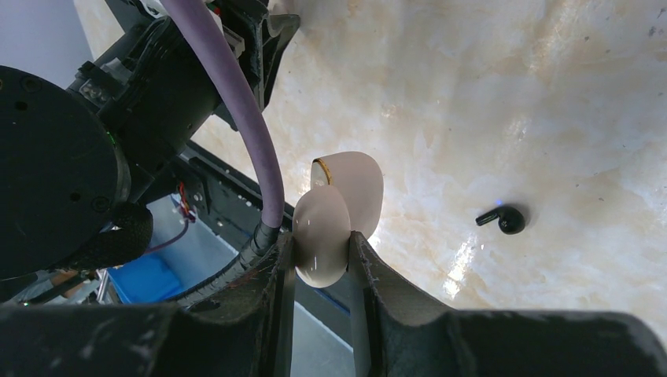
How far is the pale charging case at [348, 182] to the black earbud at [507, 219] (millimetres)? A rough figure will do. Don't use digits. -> one hundred twenty-four millimetres
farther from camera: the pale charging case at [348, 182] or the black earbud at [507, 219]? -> the black earbud
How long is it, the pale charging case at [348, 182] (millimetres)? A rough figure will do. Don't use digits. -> sixty-two millimetres
